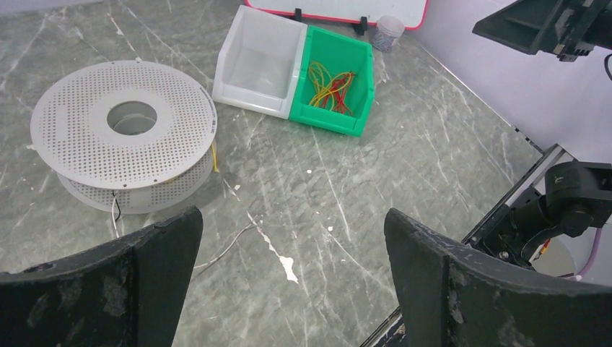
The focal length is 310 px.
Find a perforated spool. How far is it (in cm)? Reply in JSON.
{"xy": [79, 123], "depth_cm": 35.2}
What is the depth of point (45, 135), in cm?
33.5
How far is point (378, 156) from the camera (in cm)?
53.4
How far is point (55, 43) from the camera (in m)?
0.485
